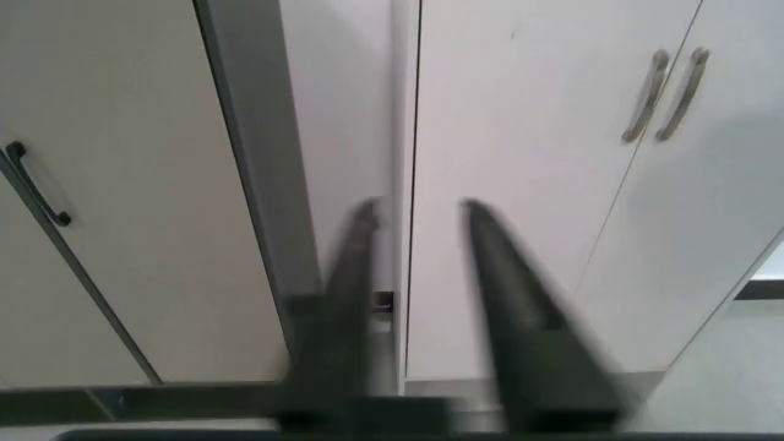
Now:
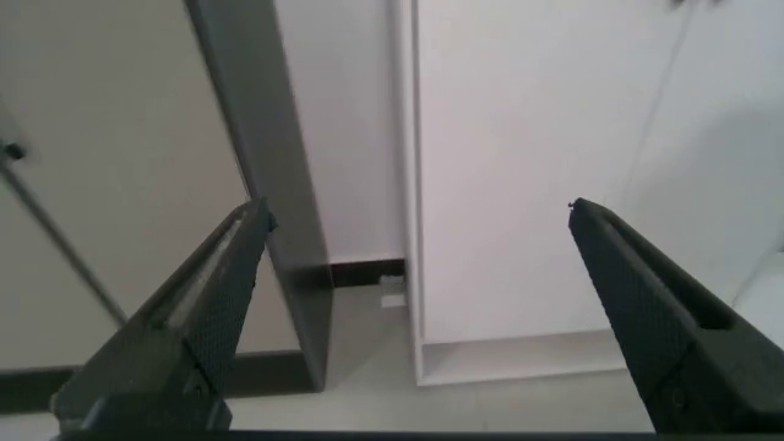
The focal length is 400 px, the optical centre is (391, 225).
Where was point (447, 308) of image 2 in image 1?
[427, 353]
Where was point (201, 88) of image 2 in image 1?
[232, 179]
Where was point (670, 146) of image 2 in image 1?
[622, 239]
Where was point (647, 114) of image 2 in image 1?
[603, 215]
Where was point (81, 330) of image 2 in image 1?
[96, 357]
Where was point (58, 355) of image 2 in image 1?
[70, 377]
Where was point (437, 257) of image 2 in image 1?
[422, 314]
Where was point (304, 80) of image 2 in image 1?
[311, 138]
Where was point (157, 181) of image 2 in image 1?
[184, 245]
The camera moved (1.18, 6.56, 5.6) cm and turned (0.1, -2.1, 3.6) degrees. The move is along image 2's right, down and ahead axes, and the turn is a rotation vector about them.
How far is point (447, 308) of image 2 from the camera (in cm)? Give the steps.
Match in image 1: (427, 353)
Lens distortion: small
Without the rotation = (427, 353) rotated by (-0.1, 2.1, -3.6) degrees = (450, 351)
Shift in y = 351 − 308 = 43 px
Pixels from centre = 351 − 225 = 126 px
Depth = (focal length × move down − pixels from centre × move ahead) ÷ shift = (400 × 6.56 − 126 × 5.6) ÷ 43 = (2624 − 705.6) ÷ 43 = 1918.4 ÷ 43 = 44.6 cm
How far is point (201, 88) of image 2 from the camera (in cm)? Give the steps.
Match in image 1: (232, 179)
Lens distortion: small
Without the rotation = (232, 179) rotated by (-0.1, 2.1, -3.6) degrees = (246, 190)
Shift in y = 190 − 88 = 102 px
Pixels from centre = 190 − 225 = -35 px
Depth = (focal length × move down − pixels from centre × move ahead) ÷ shift = (400 × 6.56 − (-35) × 5.6) ÷ 102 = (2624 − (-196)) ÷ 102 = 2820 ÷ 102 = 27.6 cm
